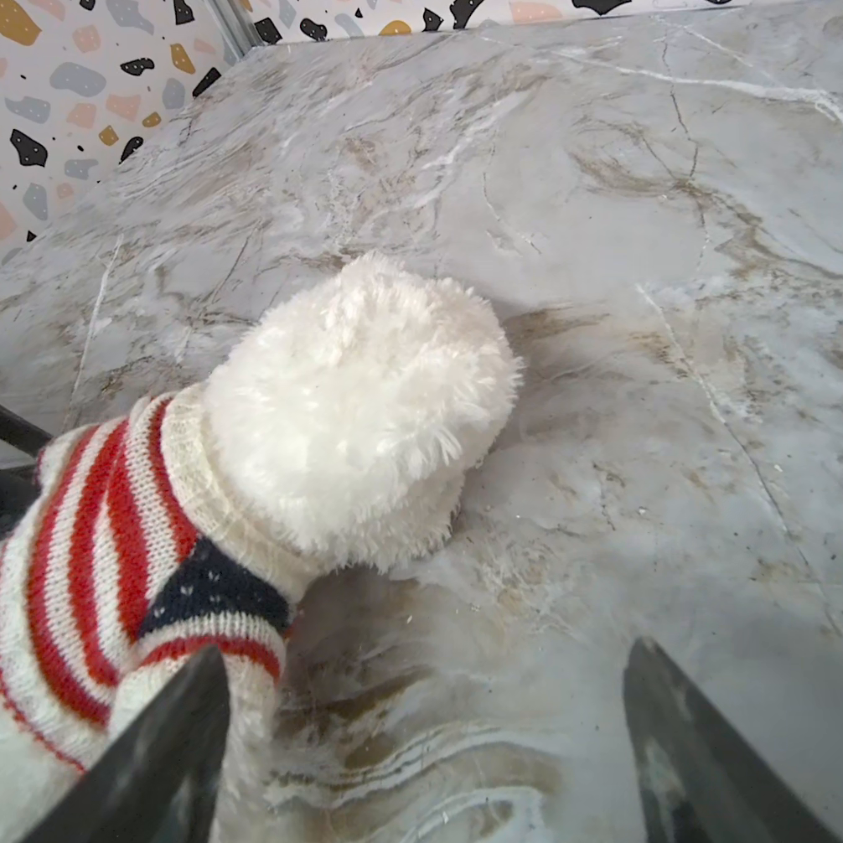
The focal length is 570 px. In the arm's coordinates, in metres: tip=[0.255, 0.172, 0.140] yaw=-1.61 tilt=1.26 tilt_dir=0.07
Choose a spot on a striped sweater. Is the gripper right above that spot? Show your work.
Striped sweater: at (140, 573)
Spot straight below the gripper: (551, 800)
Error right in the image ~ -0.110 m
Error up in the image ~ 0.051 m
Image right, in the arm's axes = (cos(yaw), sin(yaw)) = (cos(-1.61), sin(-1.61)) = (-0.039, -0.999)
Image up, in the arm's axes = (-sin(yaw), cos(yaw)) = (0.999, -0.039)
Move = error right * image right + error up * image up = -0.110 * (-0.039, -0.999) + 0.051 * (0.999, -0.039) = (0.055, 0.108) m
Goal = tip + move = (0.255, 0.172) + (0.055, 0.108) = (0.310, 0.280) m
Distance to move = sqrt(0.055**2 + 0.108**2) = 0.121 m
Lined up (within 0.02 m)? 0.121 >= 0.02, so no
